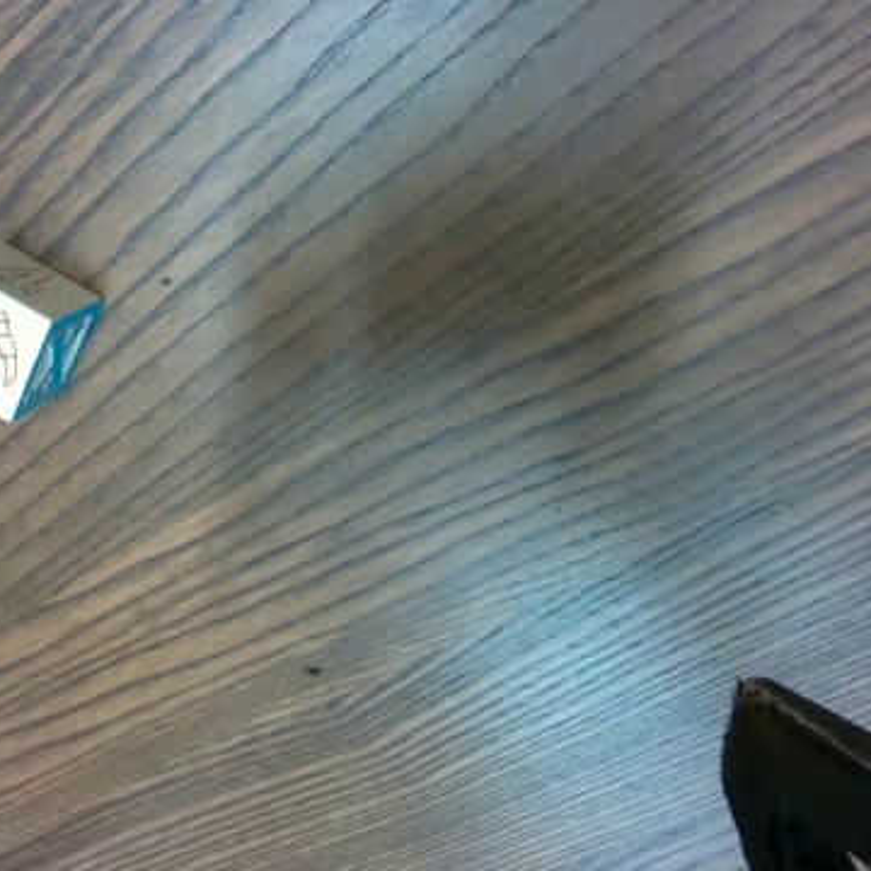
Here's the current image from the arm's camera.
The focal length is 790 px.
in-plane offset from the gripper axis to the hammer block near [6, 318] = 7.7 cm left; 2.1 cm up
fingertip approach offset of the hammer block near [6, 318] = 10.1 cm
